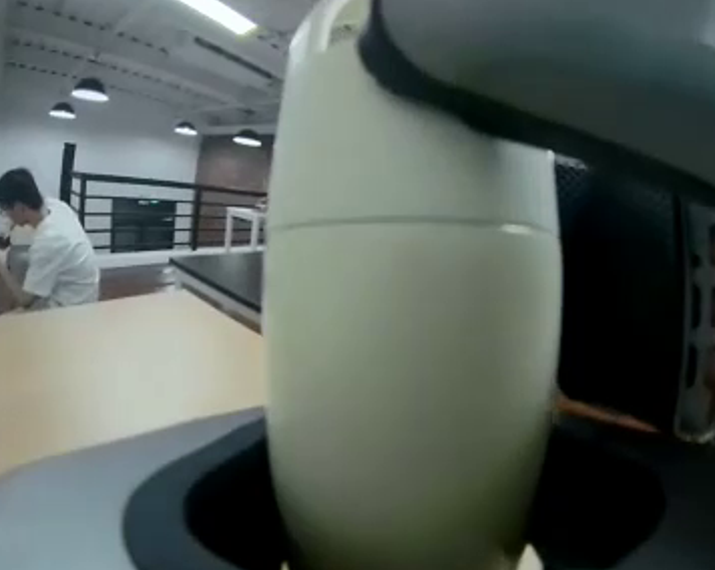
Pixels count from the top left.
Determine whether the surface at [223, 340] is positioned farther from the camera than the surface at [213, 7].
No
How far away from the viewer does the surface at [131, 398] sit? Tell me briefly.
The surface at [131, 398] appears at a camera distance of 386 millimeters.
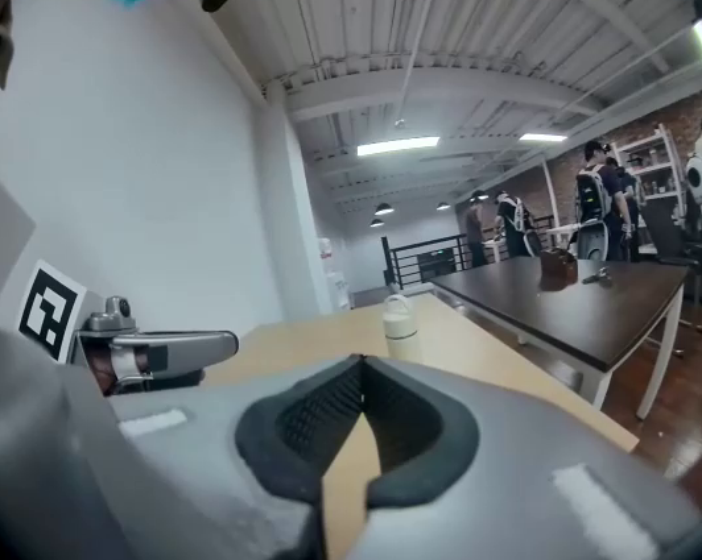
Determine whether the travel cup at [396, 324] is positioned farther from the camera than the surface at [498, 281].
No
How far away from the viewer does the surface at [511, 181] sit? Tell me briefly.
The surface at [511, 181] appears at a camera distance of 3837 millimeters.
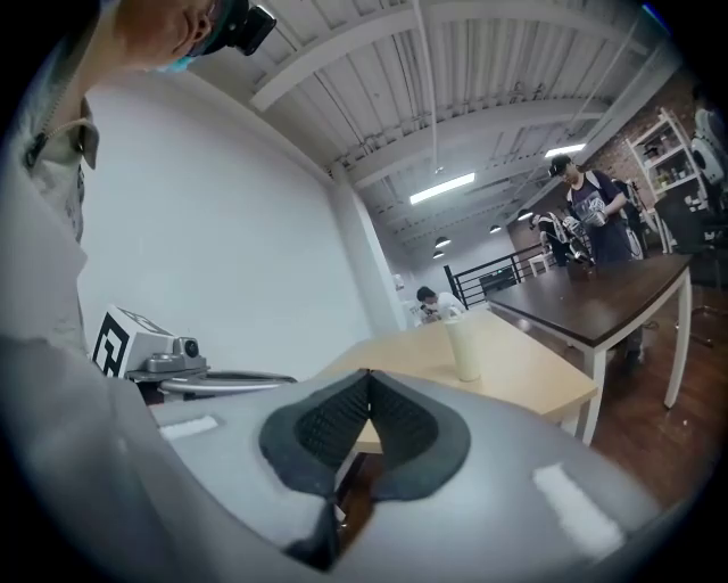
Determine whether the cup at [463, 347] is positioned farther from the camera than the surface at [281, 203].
No
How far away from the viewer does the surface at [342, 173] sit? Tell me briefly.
The surface at [342, 173] appears at a camera distance of 1926 millimeters.
